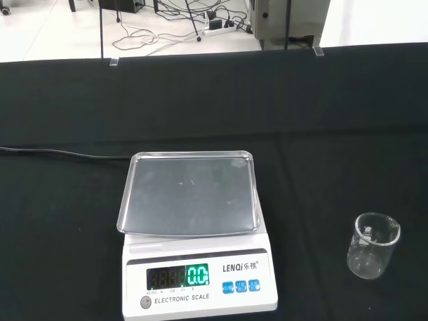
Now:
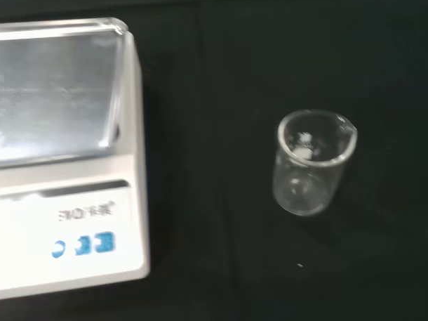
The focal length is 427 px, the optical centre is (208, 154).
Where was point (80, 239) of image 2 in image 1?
[240, 283]
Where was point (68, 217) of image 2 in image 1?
[233, 269]
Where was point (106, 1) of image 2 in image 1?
[217, 130]
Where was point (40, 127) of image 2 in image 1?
[213, 215]
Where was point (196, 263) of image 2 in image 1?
[303, 304]
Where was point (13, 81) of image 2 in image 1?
[190, 186]
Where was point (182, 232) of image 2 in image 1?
[291, 285]
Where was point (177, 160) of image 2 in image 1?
[281, 239]
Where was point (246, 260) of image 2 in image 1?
[334, 304]
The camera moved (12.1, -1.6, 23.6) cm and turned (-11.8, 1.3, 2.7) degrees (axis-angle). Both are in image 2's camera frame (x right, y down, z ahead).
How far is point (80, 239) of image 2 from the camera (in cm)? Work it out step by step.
Match in image 1: (240, 283)
Lens distortion: small
Without the rotation = (240, 283) rotated by (11.8, -1.3, -2.7) degrees = (233, 190)
Shift in x = 233 - 80 = 153 px
Pixels from centre = 233 - 208 = 25 px
Depth = (focal length * move right - pixels from centre * move ahead) / shift = (427 * 12.1 - 25 * 23.6) / 153 = (5166.7 - 590) / 153 = 4576.7 / 153 = 29.9 cm
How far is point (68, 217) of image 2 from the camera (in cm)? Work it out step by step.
Match in image 1: (233, 269)
Lens distortion: small
Without the rotation = (233, 269) rotated by (11.8, -1.3, -2.7) degrees = (226, 177)
Shift in x = 226 - 68 = 158 px
Pixels from centre = 226 - 208 = 18 px
Depth = (focal length * move right - pixels from centre * move ahead) / shift = (427 * 12.1 - 18 * 23.6) / 158 = (5166.7 - 424.8) / 158 = 4741.9 / 158 = 30.0 cm
